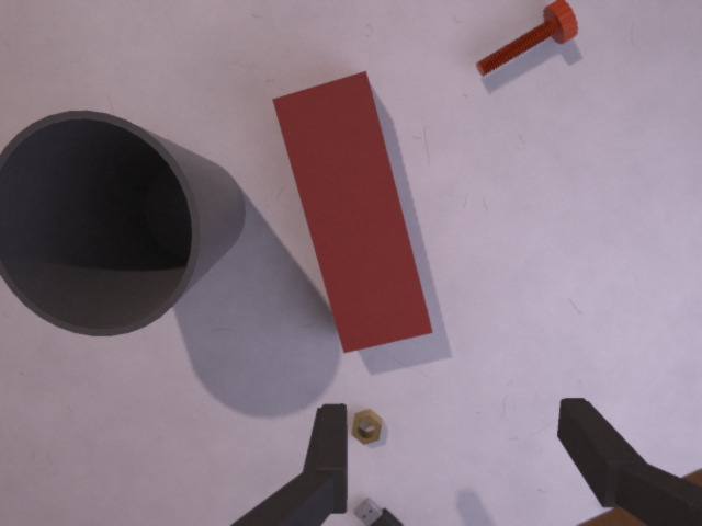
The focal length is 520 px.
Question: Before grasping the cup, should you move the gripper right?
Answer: No

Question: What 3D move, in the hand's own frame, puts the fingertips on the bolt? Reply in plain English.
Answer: To bring the fingertips to the bolt, the gripper must move 6.4 cm to the right, 13.1 cm up and 12.5 cm forward.

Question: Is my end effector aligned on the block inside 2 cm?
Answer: No

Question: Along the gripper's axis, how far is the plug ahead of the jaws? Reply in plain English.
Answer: The forward offset of the plug from the gripper's fingertips along the gripper's pointing direction is 10.8 cm.

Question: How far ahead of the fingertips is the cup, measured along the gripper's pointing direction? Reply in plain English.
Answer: Along the tool axis, the cup sits beyond the tool tip by 11.2 cm.

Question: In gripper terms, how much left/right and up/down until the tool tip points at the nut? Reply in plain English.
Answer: In the wrist camera view, aligning the jaws with the nut takes a move of 2.3 cm to the left and 8.5 cm down.

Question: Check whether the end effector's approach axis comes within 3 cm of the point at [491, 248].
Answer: No

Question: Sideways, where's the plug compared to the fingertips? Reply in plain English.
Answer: Measured left/right from the fingertips, the plug sits 1.7 cm to the left.

